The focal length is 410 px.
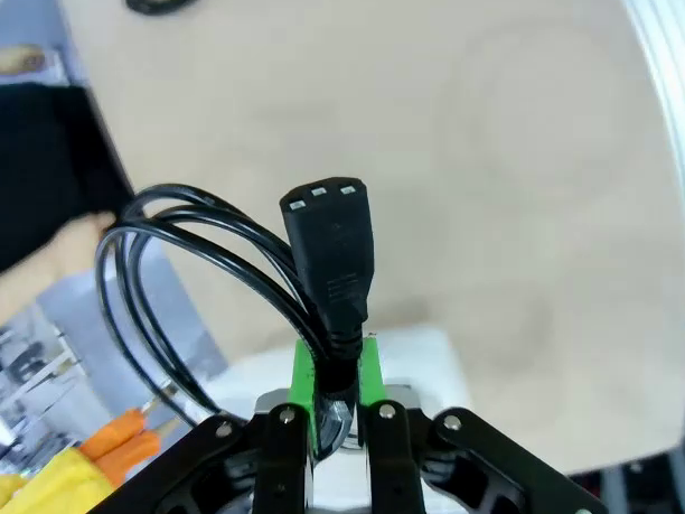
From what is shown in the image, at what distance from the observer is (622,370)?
36.6 cm

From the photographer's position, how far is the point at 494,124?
32.6 cm

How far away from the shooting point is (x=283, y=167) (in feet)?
1.34

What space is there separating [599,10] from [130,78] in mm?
514

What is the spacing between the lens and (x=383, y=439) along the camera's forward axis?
0.306 feet

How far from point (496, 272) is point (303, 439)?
32.6 cm

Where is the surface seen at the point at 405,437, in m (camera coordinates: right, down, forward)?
(0.016, 0.045, 0.093)

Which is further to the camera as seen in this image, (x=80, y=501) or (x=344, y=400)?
(x=80, y=501)

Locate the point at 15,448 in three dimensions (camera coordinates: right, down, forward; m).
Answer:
(-2.424, 1.402, 2.041)

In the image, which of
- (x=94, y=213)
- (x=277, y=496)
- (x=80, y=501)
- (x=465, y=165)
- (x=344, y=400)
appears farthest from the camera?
(x=80, y=501)

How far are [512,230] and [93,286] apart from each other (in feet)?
7.84

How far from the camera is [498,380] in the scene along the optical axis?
422 mm

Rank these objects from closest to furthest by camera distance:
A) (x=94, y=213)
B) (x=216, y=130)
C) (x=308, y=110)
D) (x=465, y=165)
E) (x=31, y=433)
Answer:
(x=465, y=165)
(x=308, y=110)
(x=216, y=130)
(x=94, y=213)
(x=31, y=433)

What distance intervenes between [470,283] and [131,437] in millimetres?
2130

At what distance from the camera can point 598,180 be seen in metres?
0.31

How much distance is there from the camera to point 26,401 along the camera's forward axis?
2259 millimetres

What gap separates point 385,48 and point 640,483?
171.7cm

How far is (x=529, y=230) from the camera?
1.150 ft

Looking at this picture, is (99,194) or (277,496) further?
(99,194)

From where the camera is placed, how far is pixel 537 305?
0.38m

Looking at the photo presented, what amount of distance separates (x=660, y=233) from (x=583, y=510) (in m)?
0.36

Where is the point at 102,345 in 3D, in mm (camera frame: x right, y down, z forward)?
(-1586, 578, 2319)

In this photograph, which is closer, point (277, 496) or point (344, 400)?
point (277, 496)
